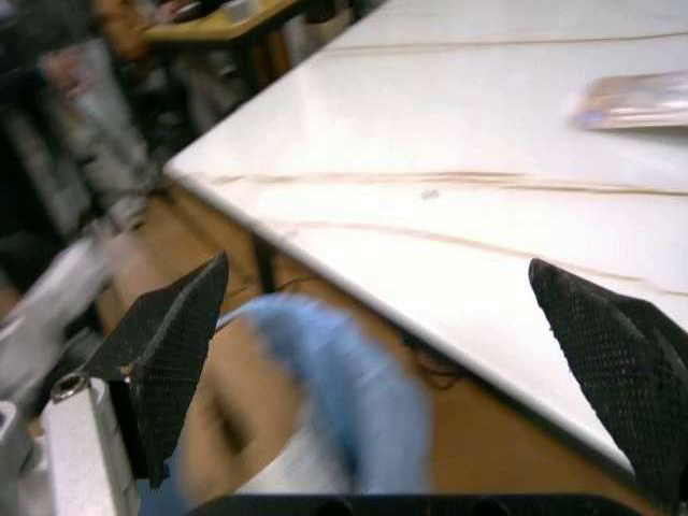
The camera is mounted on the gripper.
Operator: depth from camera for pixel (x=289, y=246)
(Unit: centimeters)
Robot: Roughly 37.9 cm.
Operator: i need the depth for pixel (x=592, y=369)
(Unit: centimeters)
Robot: Its depth is about 8.8 cm.
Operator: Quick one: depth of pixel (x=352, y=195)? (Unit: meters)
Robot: 0.406 m or so.
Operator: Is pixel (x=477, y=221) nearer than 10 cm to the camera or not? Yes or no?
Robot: No
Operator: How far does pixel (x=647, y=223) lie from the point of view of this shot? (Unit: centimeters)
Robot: Estimated at 27.6 cm.
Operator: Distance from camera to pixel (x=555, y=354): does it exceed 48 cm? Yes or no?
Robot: No
